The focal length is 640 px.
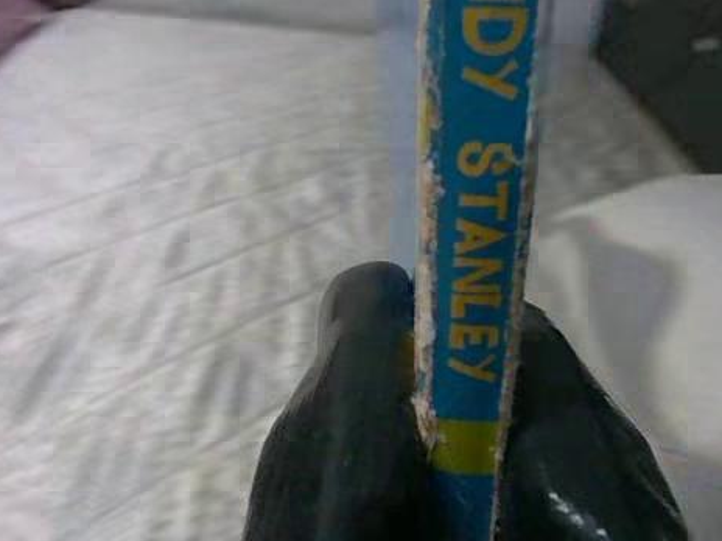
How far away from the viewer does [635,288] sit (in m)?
0.54

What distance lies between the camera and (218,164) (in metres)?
0.86

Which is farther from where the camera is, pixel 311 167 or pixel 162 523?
pixel 311 167

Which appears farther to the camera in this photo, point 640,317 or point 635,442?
point 640,317

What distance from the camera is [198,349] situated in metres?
0.59

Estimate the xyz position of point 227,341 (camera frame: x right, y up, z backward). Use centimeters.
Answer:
(-12.5, -6.7, -60.1)

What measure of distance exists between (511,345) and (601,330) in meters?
0.56

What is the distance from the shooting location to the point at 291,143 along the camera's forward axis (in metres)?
0.92

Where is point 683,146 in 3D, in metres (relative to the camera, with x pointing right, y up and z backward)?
(0.511, 0.196, -0.975)

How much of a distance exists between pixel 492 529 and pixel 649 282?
1.739 ft

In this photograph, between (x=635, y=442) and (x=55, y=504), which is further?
(x=55, y=504)

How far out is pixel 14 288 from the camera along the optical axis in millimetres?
636

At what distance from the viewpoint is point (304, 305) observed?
651 mm

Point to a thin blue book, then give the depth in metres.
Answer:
(475, 145), 0.056 metres

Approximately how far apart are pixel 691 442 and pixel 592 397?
0.43 m

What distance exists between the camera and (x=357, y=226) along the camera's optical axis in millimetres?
773

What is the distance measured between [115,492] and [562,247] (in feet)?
1.58

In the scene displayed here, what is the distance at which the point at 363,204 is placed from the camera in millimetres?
812
